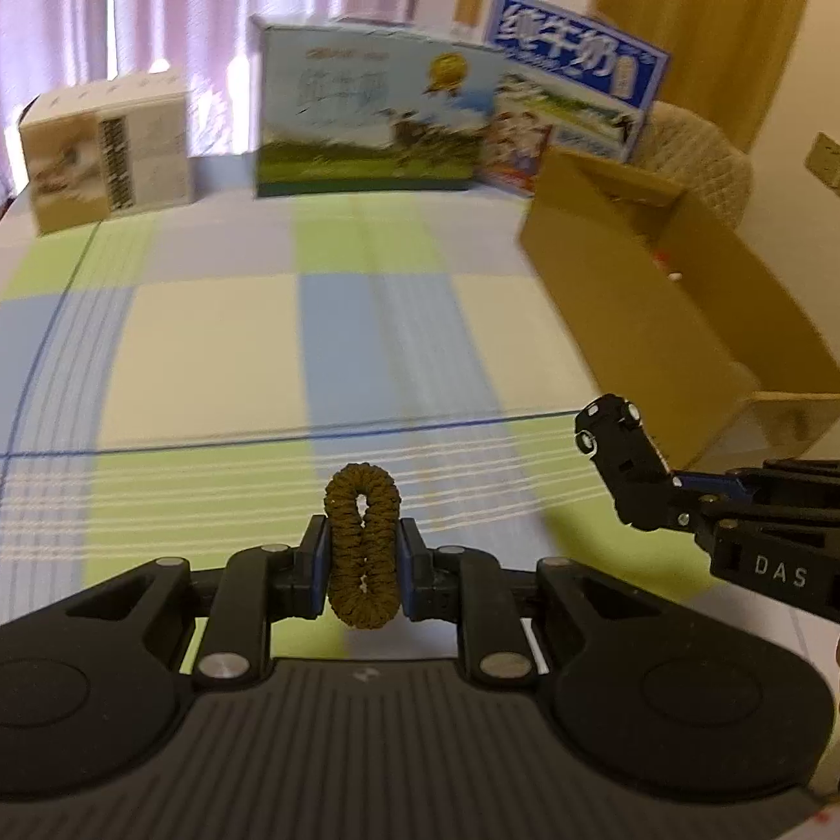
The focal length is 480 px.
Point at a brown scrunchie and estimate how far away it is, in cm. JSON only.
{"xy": [364, 576], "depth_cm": 14.3}
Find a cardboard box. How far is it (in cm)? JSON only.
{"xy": [729, 375], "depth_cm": 23.8}
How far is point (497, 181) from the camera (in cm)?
60.5
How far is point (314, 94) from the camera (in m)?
0.42
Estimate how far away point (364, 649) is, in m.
0.24
